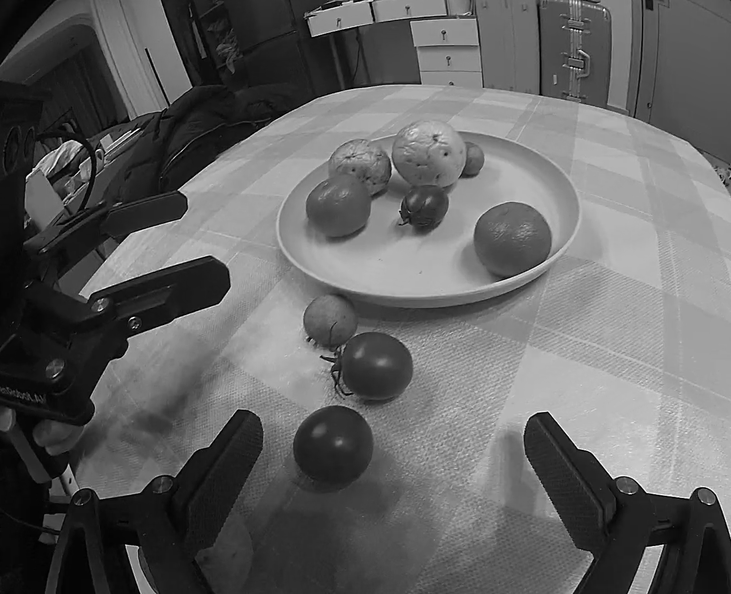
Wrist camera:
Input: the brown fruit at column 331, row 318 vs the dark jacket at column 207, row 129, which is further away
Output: the dark jacket
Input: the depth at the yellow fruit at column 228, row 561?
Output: approx. 7.9cm
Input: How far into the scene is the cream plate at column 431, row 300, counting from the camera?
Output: approx. 14.0cm
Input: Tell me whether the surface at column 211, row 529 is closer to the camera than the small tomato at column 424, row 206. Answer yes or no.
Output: yes
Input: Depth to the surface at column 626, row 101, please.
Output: approx. 152.4cm
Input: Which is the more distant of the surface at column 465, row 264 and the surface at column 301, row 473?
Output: the surface at column 465, row 264
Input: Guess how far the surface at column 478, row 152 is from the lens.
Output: approx. 22.9cm
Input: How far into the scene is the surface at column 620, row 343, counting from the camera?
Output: approx. 12.6cm
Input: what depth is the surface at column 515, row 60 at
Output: approx. 133.7cm
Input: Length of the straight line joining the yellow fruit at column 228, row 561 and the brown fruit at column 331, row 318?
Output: approx. 11.1cm
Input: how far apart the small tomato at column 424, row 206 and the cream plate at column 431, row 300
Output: approx. 7.1cm
